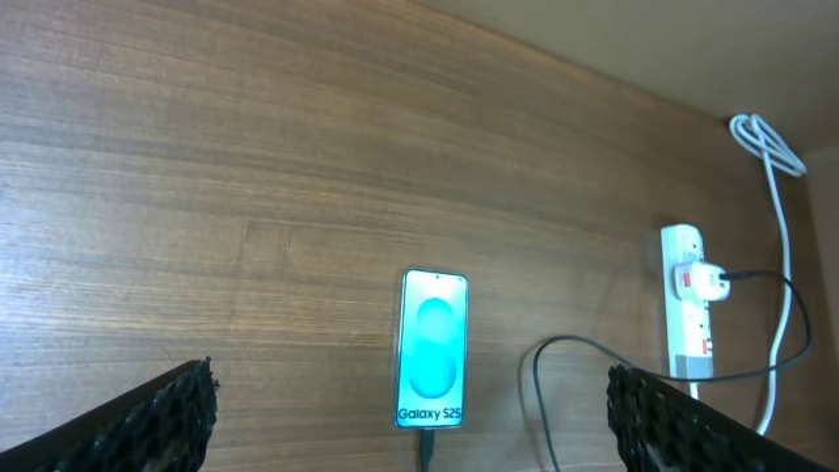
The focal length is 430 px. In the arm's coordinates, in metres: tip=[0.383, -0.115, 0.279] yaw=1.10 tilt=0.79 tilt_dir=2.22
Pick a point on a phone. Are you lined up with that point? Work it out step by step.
Phone: pixel (435, 290)
Spot straight below the gripper: (276, 352)
Offset right in the picture: about 0.145 m
Offset up in the picture: about 0.058 m
Picture right, in the arm's axes = (cos(yaw), sin(yaw)) = (cos(1.10), sin(1.10)) = (0.454, 0.891)
Picture up, in the arm's axes = (-sin(yaw), cos(yaw)) = (-0.891, 0.454)
Move = offset right * picture right + offset up * picture up = 0.145 * (0.454, 0.891) + 0.058 * (-0.891, 0.454) = (0.014, 0.156) m
New position = tip + move = (0.383, -0.115) + (0.014, 0.156) = (0.397, 0.041) m
Length of the move = sqrt(0.014^2 + 0.156^2) = 0.157 m
Lined up (within 0.02 m)? 0.157 >= 0.02, so no
